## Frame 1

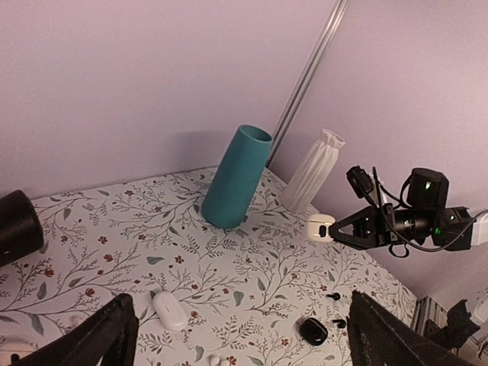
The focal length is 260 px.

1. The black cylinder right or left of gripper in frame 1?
Left.
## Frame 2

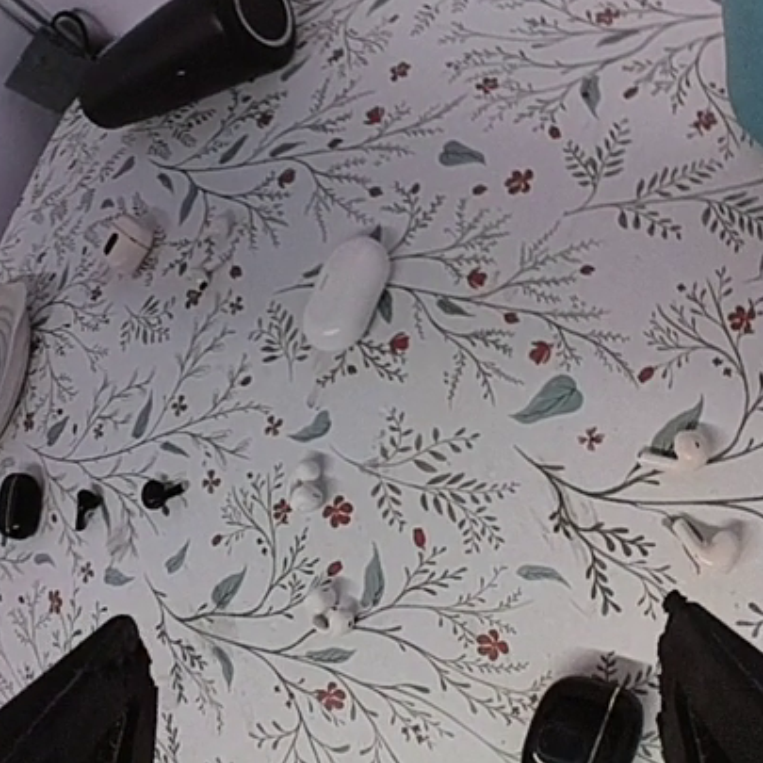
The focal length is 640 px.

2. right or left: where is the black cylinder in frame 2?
Left.
